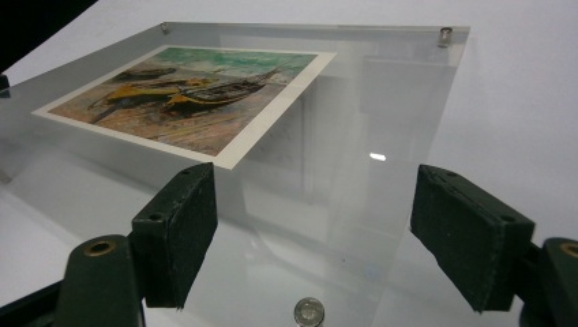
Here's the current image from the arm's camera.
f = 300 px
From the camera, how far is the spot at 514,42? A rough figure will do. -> 20 cm
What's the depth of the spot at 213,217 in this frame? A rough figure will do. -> 10 cm
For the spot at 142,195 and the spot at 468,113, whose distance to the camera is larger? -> The spot at 142,195
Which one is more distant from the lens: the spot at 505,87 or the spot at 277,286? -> The spot at 505,87
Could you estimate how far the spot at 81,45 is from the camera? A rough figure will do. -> 41 cm
